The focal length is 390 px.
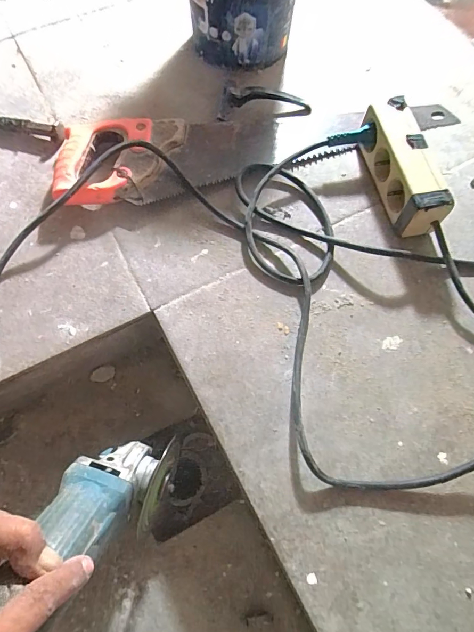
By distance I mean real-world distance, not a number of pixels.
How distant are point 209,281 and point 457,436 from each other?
0.935ft

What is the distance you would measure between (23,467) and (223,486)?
22.6 centimetres

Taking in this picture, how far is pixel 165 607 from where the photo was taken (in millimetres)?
388

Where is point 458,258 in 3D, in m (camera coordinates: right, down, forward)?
(0.246, -0.064, 0.443)

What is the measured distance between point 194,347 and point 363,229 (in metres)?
0.241

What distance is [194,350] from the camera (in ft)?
1.299

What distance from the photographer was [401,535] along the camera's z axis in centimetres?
33.5

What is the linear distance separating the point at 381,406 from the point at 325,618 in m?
0.180

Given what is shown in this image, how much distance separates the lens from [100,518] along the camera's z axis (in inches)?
12.66

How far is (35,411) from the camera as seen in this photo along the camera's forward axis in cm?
46.0

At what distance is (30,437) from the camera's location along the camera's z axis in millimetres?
451

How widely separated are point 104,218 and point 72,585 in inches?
14.01

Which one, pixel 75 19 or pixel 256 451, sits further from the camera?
pixel 75 19

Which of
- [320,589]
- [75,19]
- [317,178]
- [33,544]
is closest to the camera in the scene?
[33,544]

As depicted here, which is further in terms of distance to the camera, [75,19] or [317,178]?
[75,19]

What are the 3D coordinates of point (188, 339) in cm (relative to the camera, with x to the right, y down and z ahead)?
(-5.0, 2.4, 40.0)

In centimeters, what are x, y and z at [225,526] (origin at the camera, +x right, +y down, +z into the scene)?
(-1.2, 22.4, 41.7)

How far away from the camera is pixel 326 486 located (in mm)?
348

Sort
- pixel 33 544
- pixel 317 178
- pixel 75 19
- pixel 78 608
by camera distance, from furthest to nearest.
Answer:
pixel 75 19, pixel 317 178, pixel 78 608, pixel 33 544

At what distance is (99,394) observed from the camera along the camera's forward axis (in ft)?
1.536

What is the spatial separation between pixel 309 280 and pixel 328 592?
282mm

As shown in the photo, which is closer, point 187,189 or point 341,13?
point 187,189

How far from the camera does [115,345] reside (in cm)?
44.2
